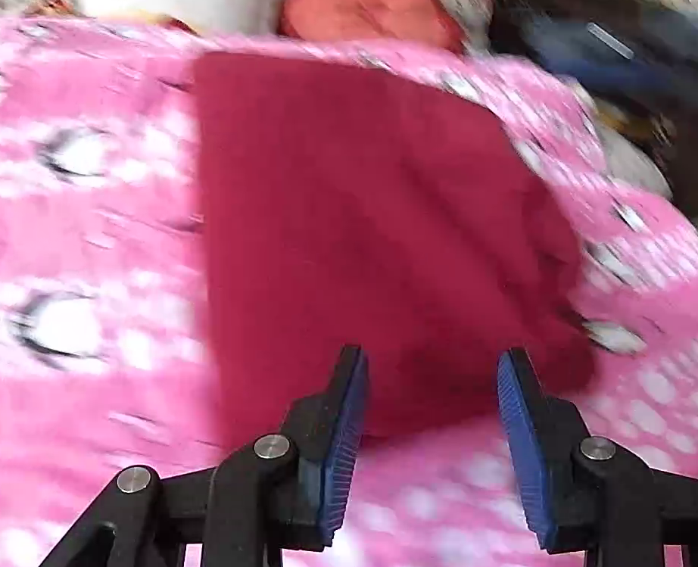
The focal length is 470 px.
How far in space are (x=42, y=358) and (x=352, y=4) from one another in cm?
87.5

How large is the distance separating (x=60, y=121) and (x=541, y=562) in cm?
37.9

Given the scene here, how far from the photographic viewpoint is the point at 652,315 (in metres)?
0.279

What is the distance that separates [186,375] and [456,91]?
0.412 m

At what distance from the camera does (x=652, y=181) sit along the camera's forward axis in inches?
27.49

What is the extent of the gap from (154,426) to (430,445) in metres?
0.113

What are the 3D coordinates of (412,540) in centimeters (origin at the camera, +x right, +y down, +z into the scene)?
(1.9, 9.5, 15.2)

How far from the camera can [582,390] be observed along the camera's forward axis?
21.7 centimetres

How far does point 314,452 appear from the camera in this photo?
0.082m

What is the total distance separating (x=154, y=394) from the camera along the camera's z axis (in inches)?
7.12

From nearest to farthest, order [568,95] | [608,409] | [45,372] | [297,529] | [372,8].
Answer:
1. [297,529]
2. [45,372]
3. [608,409]
4. [568,95]
5. [372,8]

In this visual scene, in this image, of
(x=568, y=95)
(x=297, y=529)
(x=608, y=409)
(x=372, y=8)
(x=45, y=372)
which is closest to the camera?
(x=297, y=529)

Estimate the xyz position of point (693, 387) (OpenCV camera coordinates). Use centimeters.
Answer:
(20.6, 6.9, 22.3)

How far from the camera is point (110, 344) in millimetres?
193

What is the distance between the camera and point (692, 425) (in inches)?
7.96

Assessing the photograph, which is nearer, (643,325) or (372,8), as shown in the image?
(643,325)

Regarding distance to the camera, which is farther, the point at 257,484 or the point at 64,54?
the point at 64,54

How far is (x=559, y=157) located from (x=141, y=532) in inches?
21.58

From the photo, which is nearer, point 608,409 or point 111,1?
point 608,409

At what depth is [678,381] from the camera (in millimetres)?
226

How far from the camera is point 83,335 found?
0.193 m

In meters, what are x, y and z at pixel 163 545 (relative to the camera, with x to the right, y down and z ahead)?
(-0.035, 0.046, 0.069)

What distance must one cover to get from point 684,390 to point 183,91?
1.313ft
